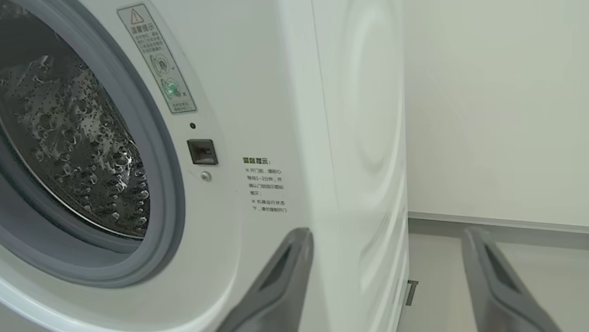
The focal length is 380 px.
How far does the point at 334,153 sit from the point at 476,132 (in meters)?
0.608

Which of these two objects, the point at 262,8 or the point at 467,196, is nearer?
the point at 262,8

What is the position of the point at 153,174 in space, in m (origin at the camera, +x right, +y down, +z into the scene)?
(-0.121, 0.009, 0.366)

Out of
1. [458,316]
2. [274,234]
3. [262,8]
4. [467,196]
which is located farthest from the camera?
[467,196]

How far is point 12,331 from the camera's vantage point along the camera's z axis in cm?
55.5

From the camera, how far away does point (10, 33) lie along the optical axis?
0.528 metres

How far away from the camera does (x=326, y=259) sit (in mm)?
327

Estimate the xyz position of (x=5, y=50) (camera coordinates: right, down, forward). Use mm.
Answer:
(-336, -130, 537)

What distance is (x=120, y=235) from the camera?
0.534m

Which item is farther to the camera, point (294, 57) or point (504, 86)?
point (504, 86)

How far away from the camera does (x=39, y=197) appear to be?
0.564 m

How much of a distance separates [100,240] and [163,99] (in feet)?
0.936

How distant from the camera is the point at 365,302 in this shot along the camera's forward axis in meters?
0.459

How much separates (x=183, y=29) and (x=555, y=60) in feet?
2.394

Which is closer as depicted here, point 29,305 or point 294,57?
point 294,57

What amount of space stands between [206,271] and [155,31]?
8.47 inches

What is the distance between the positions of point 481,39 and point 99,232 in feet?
2.448

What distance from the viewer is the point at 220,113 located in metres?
0.299

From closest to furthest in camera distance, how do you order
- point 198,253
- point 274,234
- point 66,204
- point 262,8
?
point 262,8 → point 274,234 → point 198,253 → point 66,204

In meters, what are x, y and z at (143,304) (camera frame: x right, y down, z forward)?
(-0.173, 0.159, 0.456)

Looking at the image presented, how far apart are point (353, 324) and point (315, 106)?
0.245m

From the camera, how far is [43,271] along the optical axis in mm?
493

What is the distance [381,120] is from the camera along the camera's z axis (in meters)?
0.516
